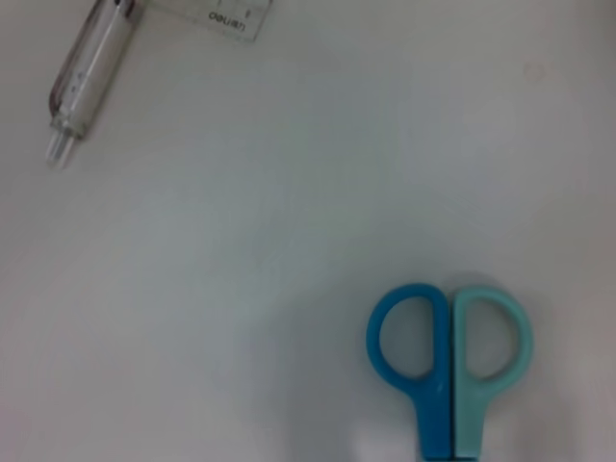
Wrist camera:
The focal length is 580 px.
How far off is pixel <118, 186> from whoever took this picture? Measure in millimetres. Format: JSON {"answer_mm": 195}
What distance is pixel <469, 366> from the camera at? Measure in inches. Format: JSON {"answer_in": 7.5}
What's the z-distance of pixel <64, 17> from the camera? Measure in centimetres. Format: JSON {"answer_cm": 19.9}
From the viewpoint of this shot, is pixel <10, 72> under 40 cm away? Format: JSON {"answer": true}
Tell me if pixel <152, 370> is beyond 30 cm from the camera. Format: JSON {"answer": false}
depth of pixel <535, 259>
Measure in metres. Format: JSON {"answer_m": 0.194}
